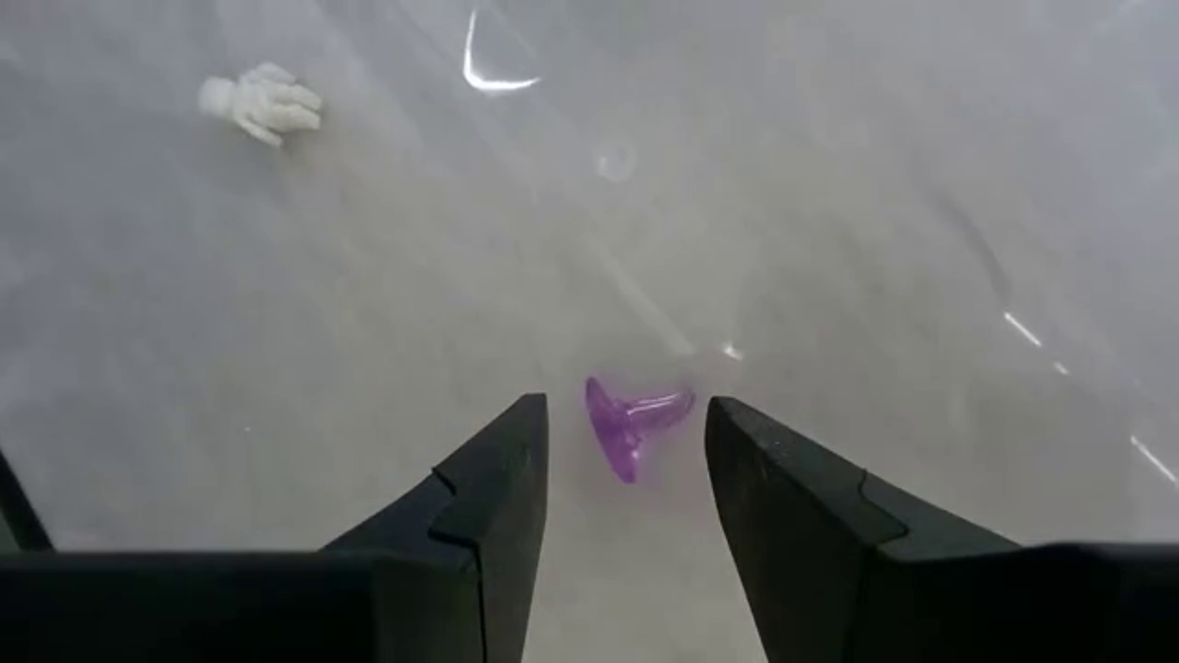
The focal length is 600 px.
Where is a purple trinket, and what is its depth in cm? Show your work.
Pixel: (632, 422)
Edges: (628, 482), (638, 398)
Size in pixels = sqrt((638 - 628)^2 + (482 - 398)^2) = 85 px
Physical size ≈ 1.9 cm
Depth = focal length * physical size / size in pixels = 600 * 1.9 / 85 = 13.4 cm
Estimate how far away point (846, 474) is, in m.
0.075
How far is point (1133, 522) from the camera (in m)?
0.106
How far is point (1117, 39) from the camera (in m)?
0.107
